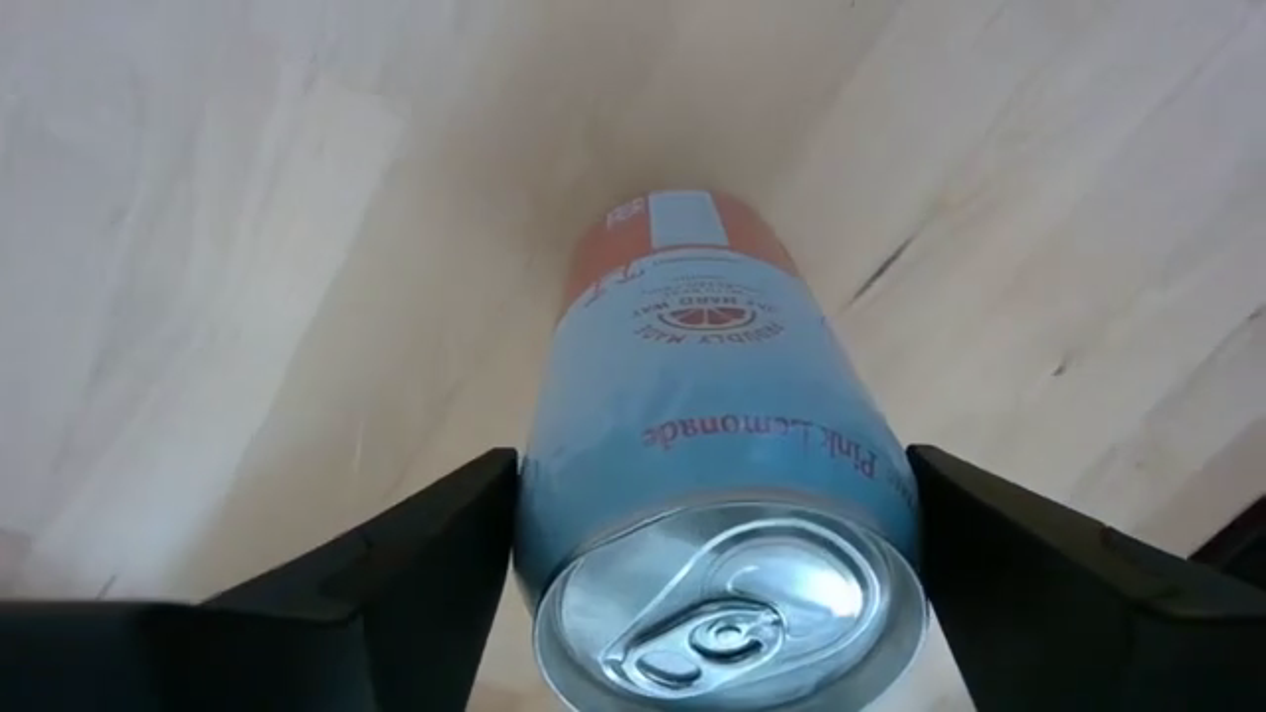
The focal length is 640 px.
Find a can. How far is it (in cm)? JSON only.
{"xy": [719, 533], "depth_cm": 8.1}
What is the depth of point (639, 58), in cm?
17.2
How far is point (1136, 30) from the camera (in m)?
0.185
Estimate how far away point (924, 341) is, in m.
0.224
